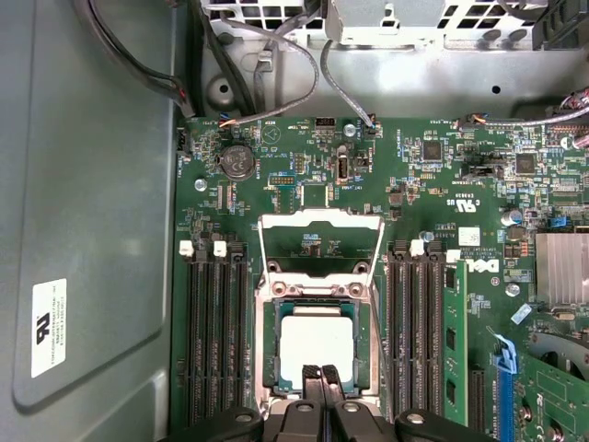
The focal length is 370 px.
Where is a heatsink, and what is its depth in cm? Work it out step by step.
Location: (560, 267)
Endpoints: (562, 233), (562, 304)
Apparent size = 304 - 233 = 71 px
Actual size: about 4.2 cm
Distance from the camera = focal length * actual size / apparent size = 370 * 4.2 / 71 = 21.9 cm
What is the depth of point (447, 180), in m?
0.228
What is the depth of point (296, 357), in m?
0.215
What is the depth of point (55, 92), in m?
0.124
